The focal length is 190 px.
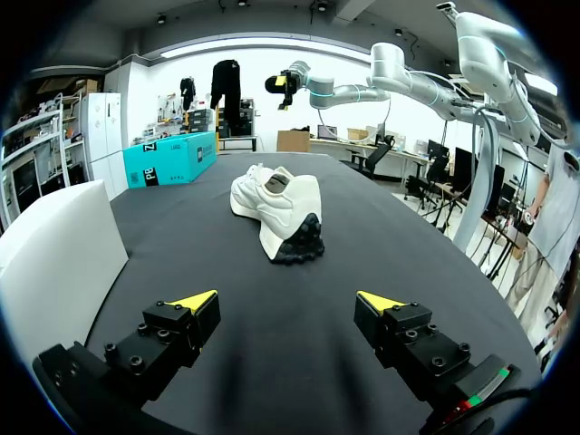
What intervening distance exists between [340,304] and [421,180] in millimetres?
3243

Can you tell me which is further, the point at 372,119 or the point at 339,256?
the point at 372,119

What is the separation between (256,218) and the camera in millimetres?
378

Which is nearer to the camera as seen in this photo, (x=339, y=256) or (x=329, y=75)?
(x=339, y=256)

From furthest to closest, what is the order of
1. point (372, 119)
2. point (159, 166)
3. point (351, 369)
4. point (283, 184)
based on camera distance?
1. point (372, 119)
2. point (159, 166)
3. point (283, 184)
4. point (351, 369)

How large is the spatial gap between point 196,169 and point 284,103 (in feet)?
1.263

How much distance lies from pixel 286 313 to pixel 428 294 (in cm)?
21.0

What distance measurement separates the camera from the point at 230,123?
2379 mm

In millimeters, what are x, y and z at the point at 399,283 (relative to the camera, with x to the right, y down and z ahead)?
(164, 90, 239)

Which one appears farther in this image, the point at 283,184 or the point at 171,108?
the point at 171,108

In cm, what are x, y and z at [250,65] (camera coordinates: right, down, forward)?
(-65.9, -274.1, 247.2)

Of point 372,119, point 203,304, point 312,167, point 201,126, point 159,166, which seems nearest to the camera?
point 203,304

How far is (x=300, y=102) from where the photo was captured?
113.81 inches

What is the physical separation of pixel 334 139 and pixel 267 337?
341.4cm

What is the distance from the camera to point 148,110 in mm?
2503

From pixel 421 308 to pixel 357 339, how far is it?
13.9 cm

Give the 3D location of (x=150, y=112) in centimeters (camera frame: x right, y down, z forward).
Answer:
(-267.6, -213.3, 254.8)

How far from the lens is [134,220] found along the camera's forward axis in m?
0.344

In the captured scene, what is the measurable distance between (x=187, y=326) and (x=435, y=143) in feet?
16.291

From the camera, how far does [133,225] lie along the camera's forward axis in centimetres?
32.8

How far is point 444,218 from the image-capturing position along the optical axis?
2.334 m

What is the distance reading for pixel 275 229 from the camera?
0.271m

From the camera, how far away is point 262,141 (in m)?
3.160
